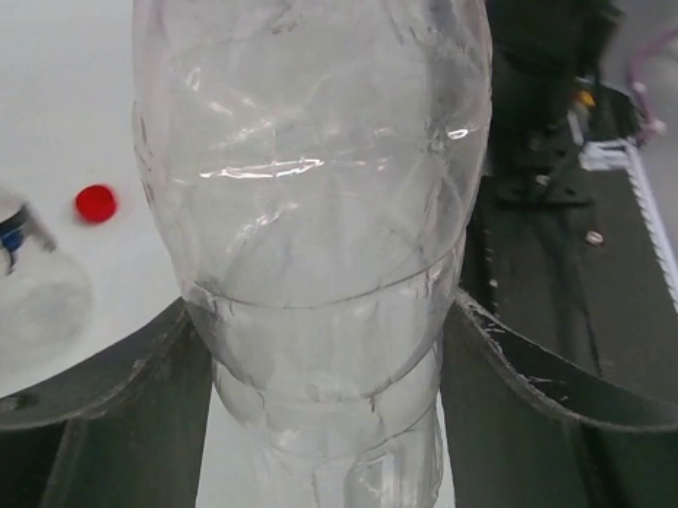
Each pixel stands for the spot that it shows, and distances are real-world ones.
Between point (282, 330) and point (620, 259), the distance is 35 cm.
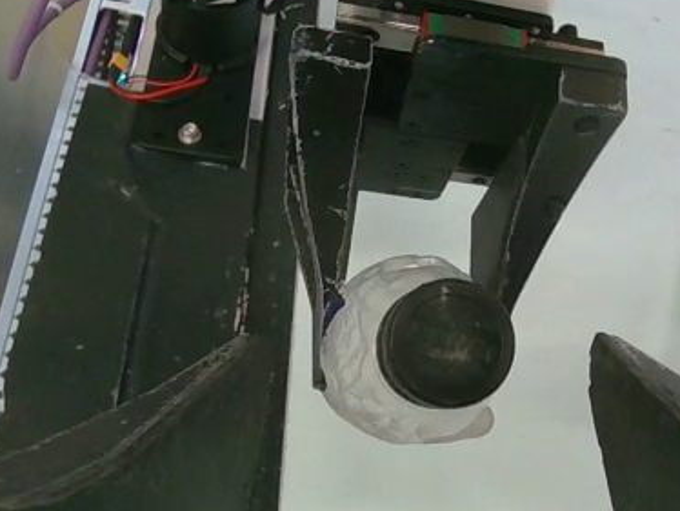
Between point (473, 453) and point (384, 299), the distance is 27 cm.
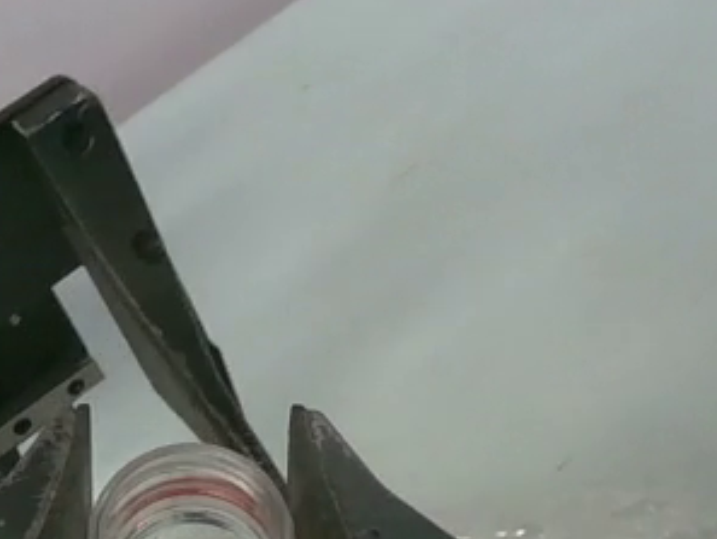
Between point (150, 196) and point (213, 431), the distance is 51 cm.
